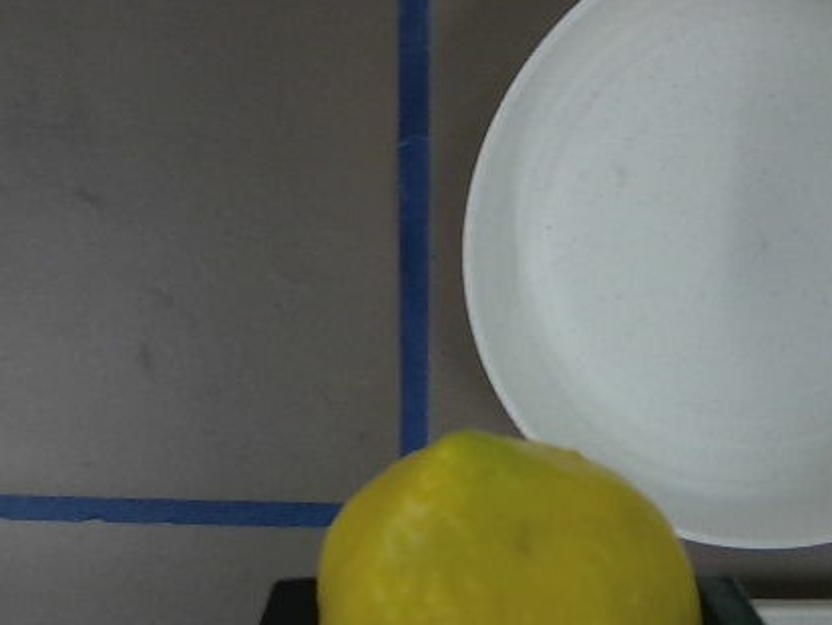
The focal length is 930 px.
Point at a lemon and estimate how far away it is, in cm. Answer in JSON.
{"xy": [505, 593], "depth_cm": 12.0}
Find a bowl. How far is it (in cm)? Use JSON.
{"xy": [770, 218], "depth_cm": 30.5}
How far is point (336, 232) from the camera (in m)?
0.31
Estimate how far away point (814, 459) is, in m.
0.32
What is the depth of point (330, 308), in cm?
31.9
